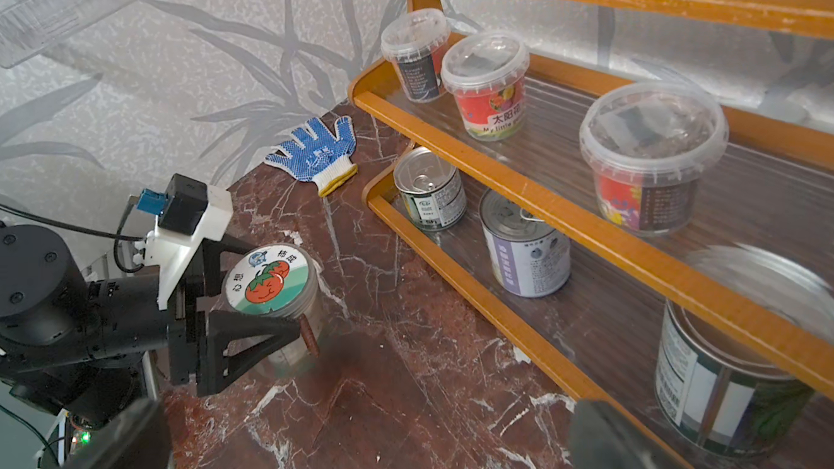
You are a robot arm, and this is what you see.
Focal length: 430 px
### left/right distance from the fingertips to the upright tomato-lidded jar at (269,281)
Left by 90 mm

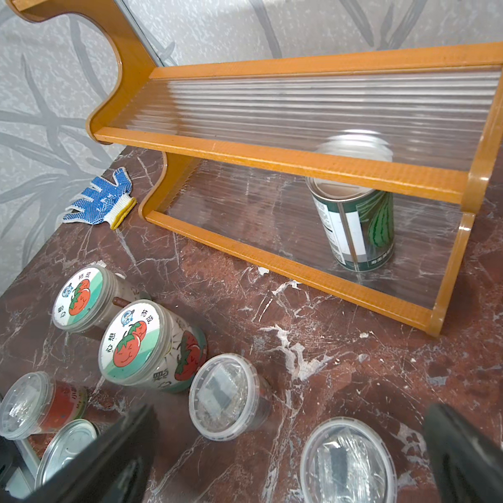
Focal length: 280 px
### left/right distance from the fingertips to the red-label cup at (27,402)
Left by 320 mm

